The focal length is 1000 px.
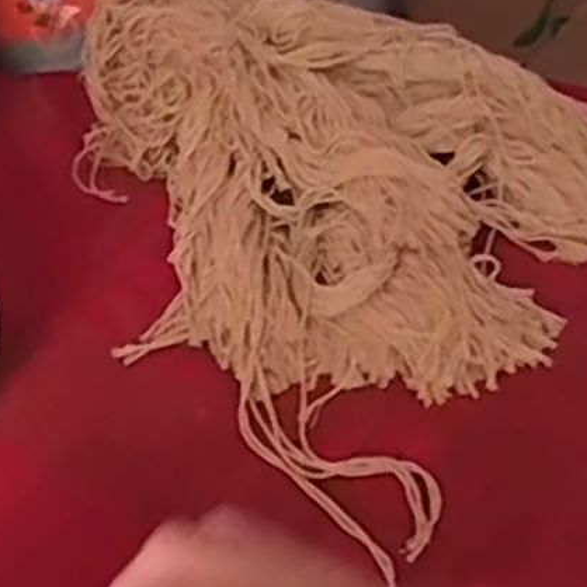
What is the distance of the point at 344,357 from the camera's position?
1.597 feet

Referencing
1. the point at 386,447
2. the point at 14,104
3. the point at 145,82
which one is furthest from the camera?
the point at 14,104

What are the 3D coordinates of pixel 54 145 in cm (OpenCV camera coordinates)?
(-15.6, -9.7, 64.7)

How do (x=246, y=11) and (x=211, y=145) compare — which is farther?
(x=246, y=11)

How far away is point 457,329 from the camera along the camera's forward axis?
1.540 feet

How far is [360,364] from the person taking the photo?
0.483m

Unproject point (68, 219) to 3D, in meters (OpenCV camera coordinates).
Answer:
(-0.134, -0.044, 0.593)

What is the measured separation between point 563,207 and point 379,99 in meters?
0.118

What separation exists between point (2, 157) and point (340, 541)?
1.195 feet

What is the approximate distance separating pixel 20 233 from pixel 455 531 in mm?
315

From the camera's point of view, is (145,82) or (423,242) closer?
(423,242)

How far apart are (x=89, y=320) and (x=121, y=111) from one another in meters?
0.134

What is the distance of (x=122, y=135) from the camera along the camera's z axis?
0.586 meters

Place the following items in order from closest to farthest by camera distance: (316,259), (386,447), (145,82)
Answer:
(386,447), (316,259), (145,82)

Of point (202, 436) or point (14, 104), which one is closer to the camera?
point (202, 436)

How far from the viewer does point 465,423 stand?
454mm

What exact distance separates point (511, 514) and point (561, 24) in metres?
1.384

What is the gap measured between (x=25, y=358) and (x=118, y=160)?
5.93 inches

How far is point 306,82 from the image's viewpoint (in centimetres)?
53.9

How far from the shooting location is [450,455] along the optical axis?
1.459ft

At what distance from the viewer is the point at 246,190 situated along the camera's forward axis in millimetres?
512

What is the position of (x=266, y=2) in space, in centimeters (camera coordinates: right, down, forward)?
(-1.6, -17.3, 58.3)

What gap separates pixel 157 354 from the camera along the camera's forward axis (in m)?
0.506
